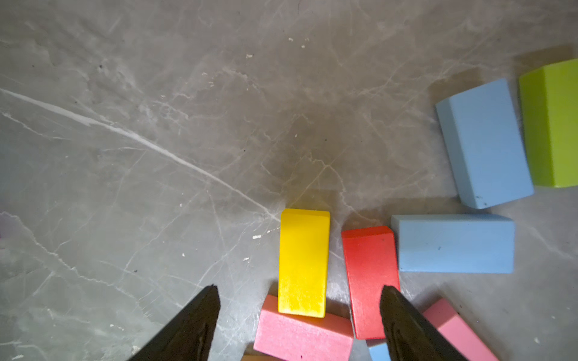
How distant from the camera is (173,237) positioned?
6.20 inches

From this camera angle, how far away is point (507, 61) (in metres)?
0.12

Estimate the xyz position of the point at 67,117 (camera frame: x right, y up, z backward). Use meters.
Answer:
(-0.183, 0.048, -0.163)

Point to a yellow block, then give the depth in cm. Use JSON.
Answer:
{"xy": [303, 262], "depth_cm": 13.0}

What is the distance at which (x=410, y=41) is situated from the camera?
0.13m

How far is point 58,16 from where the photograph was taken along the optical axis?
0.16 meters

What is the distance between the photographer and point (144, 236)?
0.16 meters

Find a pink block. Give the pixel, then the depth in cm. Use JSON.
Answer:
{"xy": [303, 337], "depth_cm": 13.3}

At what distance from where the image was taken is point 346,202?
0.457 ft

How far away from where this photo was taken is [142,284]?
0.16 metres

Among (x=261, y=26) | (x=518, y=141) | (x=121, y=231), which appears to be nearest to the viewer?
(x=518, y=141)

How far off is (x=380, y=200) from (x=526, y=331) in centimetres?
11.8

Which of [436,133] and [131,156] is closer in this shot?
[436,133]

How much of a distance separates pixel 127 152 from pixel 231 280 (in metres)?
0.12

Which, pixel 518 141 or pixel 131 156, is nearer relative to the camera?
pixel 518 141

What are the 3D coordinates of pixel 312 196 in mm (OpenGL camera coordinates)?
(12, -10, -141)

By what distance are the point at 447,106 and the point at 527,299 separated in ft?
0.41

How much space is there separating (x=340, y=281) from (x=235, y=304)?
8.1 centimetres

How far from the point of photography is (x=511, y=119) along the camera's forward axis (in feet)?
0.36

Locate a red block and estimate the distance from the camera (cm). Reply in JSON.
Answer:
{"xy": [368, 281], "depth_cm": 12.5}
